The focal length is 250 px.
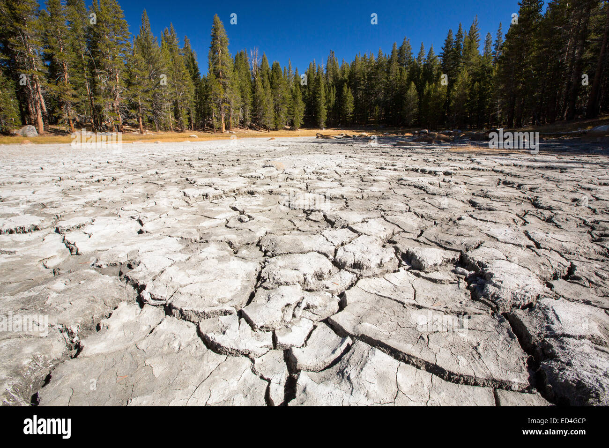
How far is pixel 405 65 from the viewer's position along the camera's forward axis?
52.5 metres

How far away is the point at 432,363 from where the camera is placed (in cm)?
127

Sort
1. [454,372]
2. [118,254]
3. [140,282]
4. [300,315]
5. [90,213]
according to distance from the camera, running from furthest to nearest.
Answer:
1. [90,213]
2. [118,254]
3. [140,282]
4. [300,315]
5. [454,372]

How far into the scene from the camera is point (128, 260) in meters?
2.22

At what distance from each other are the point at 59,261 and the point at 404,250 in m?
3.13

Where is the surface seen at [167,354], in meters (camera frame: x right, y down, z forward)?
(-0.73, 0.70, 1.37)

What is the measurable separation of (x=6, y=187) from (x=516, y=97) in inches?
1139

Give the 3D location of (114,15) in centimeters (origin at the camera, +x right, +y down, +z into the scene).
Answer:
(-1717, -1878, 2291)

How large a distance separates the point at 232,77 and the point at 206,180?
31.7m

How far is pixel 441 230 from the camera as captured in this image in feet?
9.25

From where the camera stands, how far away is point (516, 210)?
3.43 m

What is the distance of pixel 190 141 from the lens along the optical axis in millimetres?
19781

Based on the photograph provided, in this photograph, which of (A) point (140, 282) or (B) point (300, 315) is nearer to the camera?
(B) point (300, 315)

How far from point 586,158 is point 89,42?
42050 mm

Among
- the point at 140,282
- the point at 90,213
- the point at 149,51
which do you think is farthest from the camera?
the point at 149,51

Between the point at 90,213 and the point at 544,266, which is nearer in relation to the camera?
the point at 544,266

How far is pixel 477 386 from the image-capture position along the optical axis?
1.19 m

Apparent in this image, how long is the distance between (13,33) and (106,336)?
3520 centimetres

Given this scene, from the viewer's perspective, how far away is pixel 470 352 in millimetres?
1339

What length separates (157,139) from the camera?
20641 mm

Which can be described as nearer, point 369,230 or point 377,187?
point 369,230

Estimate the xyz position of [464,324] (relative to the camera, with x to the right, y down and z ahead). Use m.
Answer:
(0.97, 0.61, 1.54)
